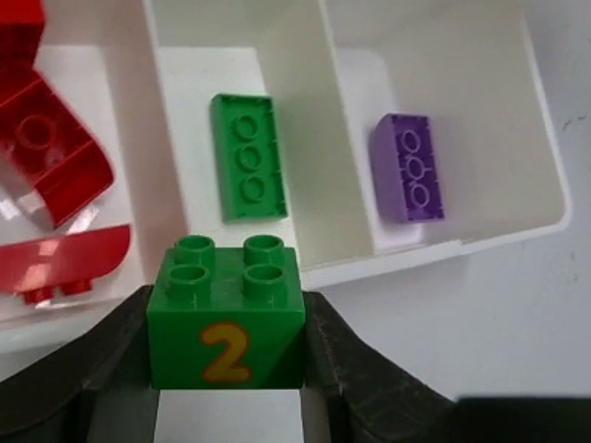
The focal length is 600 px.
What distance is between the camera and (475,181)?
34.6 cm

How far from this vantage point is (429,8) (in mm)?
342

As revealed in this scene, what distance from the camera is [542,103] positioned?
0.311 metres

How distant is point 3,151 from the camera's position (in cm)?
21.3

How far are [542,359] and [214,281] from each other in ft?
1.132

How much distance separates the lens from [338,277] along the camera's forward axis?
223 millimetres

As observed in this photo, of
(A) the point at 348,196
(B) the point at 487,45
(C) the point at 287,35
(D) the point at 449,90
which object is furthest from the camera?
(D) the point at 449,90

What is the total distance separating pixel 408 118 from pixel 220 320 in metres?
0.267

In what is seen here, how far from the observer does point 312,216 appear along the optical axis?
0.305 m

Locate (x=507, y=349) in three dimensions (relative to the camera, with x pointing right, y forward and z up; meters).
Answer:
(0.137, 0.395, -0.083)

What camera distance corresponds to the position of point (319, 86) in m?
0.285

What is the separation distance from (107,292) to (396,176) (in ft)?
0.564

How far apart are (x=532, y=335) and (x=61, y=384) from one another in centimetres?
38.2

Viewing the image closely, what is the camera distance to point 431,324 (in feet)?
1.199

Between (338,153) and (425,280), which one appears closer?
(338,153)

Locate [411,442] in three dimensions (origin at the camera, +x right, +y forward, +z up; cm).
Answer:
(0.8, 4.4, -1.6)

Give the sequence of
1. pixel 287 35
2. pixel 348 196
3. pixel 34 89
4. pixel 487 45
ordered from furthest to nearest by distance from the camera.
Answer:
pixel 487 45, pixel 287 35, pixel 348 196, pixel 34 89

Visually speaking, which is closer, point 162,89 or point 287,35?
point 162,89

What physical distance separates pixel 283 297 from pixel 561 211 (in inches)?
9.00

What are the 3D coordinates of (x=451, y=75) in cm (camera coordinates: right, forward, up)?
(8.8, 35.0, 8.3)

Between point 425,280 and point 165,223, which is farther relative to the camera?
point 425,280

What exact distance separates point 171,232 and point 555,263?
0.309 meters

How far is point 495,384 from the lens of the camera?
384 millimetres
